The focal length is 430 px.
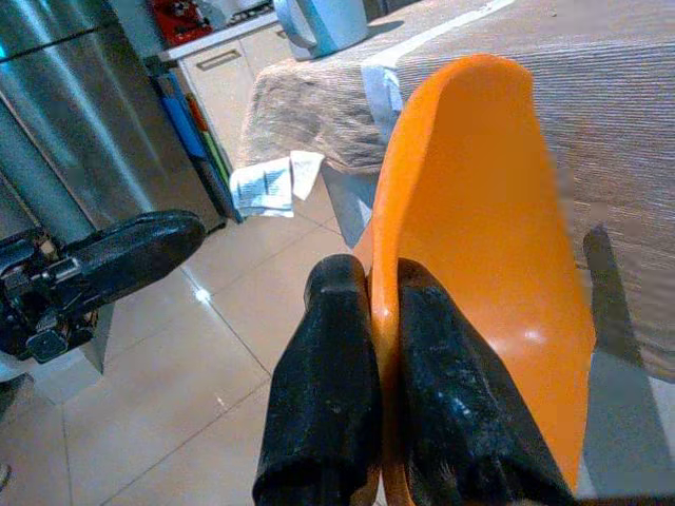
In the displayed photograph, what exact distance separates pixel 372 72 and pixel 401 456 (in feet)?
0.897

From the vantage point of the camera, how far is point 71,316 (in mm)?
203

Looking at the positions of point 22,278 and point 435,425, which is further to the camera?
point 22,278

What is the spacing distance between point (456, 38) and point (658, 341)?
22.3cm

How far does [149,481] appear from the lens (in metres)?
0.930

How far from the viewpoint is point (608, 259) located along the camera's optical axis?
8.20 inches

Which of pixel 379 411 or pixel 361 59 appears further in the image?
pixel 361 59

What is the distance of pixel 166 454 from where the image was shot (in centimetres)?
97.7

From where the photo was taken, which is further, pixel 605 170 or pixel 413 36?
pixel 413 36

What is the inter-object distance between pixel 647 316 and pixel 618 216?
0.056 meters

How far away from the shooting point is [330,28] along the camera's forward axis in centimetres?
39.3

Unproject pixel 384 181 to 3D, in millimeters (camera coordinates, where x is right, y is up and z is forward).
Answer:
(10, 14, 87)

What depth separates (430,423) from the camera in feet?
0.190

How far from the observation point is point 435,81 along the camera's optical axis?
0.356 feet

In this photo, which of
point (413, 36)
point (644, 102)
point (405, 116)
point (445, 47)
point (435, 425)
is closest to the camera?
point (435, 425)

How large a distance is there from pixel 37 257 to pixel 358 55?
271 mm

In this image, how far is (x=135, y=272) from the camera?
0.681ft

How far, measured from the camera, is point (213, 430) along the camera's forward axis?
0.991m

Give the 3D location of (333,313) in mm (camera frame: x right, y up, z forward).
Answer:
(-1, -10, 67)

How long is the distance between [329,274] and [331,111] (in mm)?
283

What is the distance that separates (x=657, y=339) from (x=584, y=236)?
6.2 centimetres

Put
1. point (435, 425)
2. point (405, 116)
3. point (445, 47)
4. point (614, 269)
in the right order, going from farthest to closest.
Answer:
point (445, 47), point (614, 269), point (405, 116), point (435, 425)

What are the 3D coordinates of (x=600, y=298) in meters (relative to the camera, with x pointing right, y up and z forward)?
(0.139, -0.026, 0.223)
